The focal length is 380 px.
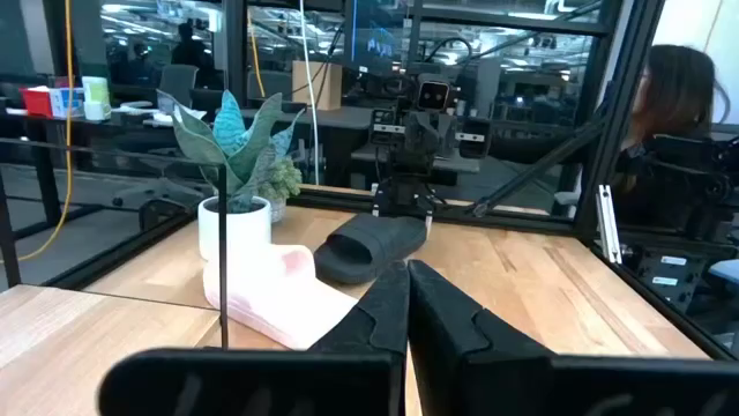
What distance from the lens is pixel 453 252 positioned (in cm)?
62.6

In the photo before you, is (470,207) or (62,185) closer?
(470,207)

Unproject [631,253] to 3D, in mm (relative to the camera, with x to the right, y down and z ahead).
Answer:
(520, 85, 747)

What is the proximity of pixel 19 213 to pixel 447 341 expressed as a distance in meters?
3.93

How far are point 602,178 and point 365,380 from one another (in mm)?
801

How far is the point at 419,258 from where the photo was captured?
59.5 cm

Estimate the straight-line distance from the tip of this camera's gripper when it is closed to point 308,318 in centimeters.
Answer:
28.7

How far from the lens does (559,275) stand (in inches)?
22.77

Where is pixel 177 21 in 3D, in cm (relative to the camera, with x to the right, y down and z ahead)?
(-171.1, -166.2, 324.2)

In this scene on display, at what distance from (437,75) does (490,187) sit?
1.075 ft

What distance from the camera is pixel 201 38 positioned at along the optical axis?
3.25 metres

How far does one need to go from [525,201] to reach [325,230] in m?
0.45

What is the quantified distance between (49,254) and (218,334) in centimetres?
272.6

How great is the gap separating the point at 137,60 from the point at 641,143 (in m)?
3.85

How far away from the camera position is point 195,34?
325.3cm

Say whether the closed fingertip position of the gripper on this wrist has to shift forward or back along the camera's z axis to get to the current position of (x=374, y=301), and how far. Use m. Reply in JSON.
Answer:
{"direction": "back", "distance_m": 0.033}

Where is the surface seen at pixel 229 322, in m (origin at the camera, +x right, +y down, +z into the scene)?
(-0.153, 0.118, 0.396)

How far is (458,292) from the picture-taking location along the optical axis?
0.266ft

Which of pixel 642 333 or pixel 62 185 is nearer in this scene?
pixel 642 333

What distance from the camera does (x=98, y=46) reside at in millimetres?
3243

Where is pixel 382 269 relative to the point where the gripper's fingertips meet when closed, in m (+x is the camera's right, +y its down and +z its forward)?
(0.004, 0.062, 0.411)

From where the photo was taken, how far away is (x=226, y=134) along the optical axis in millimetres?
530

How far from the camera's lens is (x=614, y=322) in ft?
1.51

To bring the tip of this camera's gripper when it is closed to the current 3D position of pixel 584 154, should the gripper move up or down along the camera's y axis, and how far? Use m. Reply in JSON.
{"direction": "up", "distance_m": 0.131}

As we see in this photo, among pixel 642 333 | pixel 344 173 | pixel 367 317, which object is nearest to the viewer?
pixel 367 317

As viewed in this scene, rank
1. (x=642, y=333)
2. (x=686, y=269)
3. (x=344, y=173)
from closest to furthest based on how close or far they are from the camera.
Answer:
(x=642, y=333) → (x=686, y=269) → (x=344, y=173)

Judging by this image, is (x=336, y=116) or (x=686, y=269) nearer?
(x=686, y=269)
